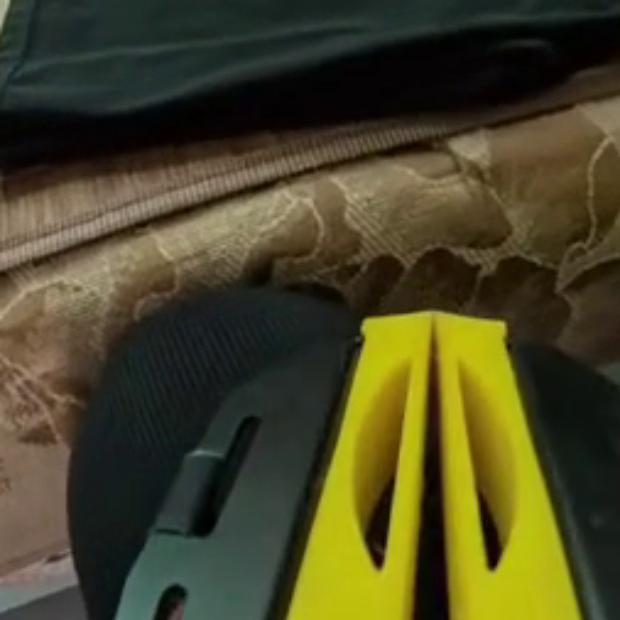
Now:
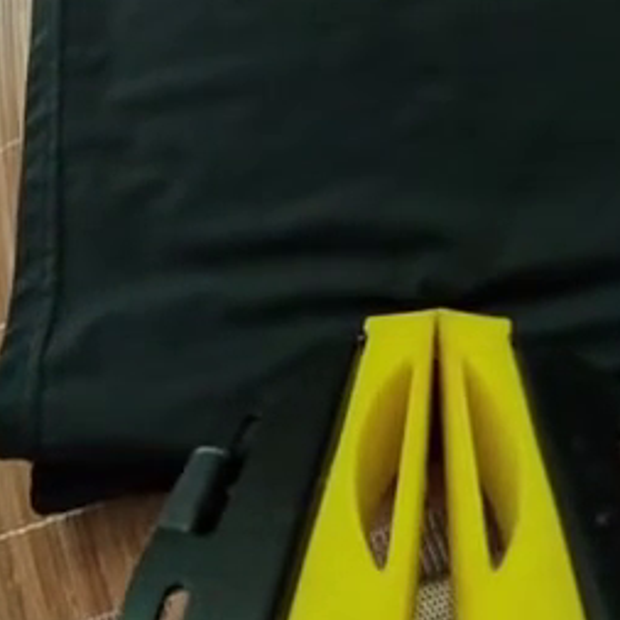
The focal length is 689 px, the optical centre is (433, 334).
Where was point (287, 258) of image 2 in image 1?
[176, 42]
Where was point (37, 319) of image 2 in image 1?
[9, 64]
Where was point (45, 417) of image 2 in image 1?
[7, 95]
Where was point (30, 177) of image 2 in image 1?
[13, 10]
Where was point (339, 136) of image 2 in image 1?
out of view
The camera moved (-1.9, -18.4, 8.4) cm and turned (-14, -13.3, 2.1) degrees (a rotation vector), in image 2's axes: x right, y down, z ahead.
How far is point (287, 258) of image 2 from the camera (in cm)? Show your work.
Match in image 1: (176, 42)
Lens distortion: too large to triangulate
Depth by eye ≈ 19.3 cm
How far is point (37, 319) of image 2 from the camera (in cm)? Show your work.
Match in image 1: (9, 64)
Lens distortion: too large to triangulate
Depth by eye ≈ 19.5 cm
